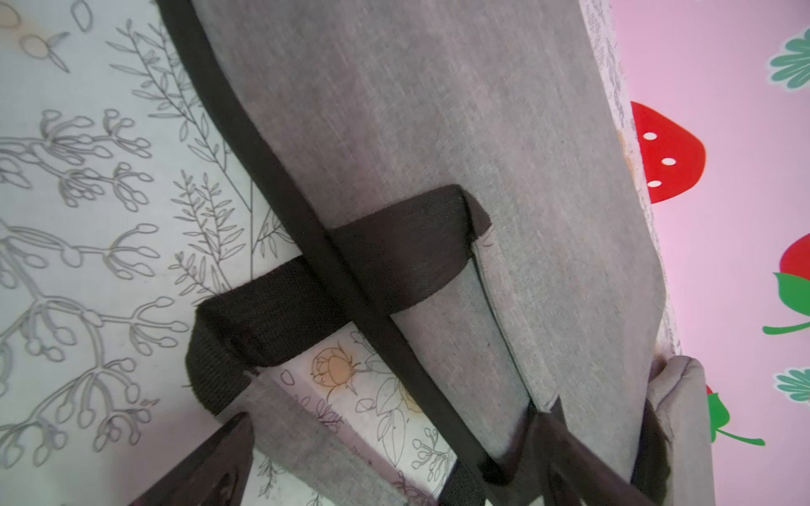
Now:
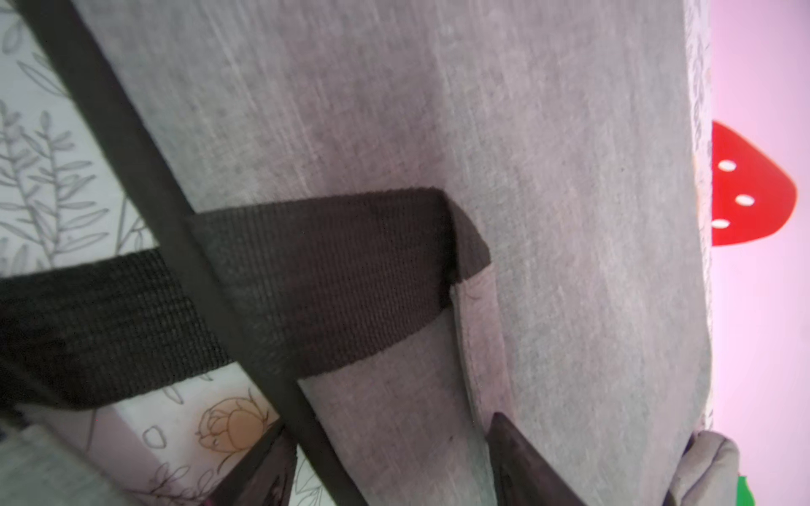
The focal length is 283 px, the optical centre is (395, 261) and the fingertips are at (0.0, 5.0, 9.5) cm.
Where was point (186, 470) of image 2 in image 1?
[308, 400]
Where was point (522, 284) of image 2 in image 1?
[513, 233]
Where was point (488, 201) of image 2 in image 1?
[482, 185]
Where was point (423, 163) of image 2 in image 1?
[440, 170]
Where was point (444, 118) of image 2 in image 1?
[448, 140]
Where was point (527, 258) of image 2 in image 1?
[513, 216]
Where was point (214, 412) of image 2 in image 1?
[319, 358]
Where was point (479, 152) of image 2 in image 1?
[472, 155]
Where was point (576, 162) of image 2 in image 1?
[530, 145]
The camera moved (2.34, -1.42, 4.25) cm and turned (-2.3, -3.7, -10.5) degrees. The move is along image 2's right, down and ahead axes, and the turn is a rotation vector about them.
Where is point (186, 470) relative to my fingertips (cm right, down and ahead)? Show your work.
Match in image 1: (308, 400)
Lens distortion: small
Corrected for the turn = (308, 400) rotated by (2.3, 3.7, 10.5) degrees = (307, 368)
Parallax in x = 307 - 186 = 121 px
Pixels from centre = 307 - 395 = -88 px
Depth = (focal length × move right - pixels from centre × move ahead) / parallax = (283 × 2.34 - (-88) × 4.25) / 121 = (662.22 - (-374)) / 121 = 1036.22 / 121 = 8.6 cm
Right of the camera ≈ -6.4 cm
Down from the camera ≈ 6.0 cm
Offset = (right, down, depth) - fingertips = (-6.4, 6.0, 8.6) - (0.0, 5.0, 9.5) = (-6.4, 1.0, -0.9) cm
Between the fingers? no
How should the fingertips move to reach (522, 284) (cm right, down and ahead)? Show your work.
Match in image 1: (513, 233)
Lens distortion: small, but non-square pixels can throw off triangulation
Depth by eye ≈ 11.9 cm
Right of the camera = (x - centre x) × depth / focal length = (522 - 395) × 11.9 / 283 = 5.3 cm
Down from the camera = (y - centre y) × depth / focal length = (284 - 261) × 11.9 / 283 = 1.0 cm
Offset = (right, down, depth) - fingertips = (5.3, 1.0, 11.9) - (0.0, 5.0, 9.5) = (5.3, -4.0, 2.4) cm
Between the fingers? no
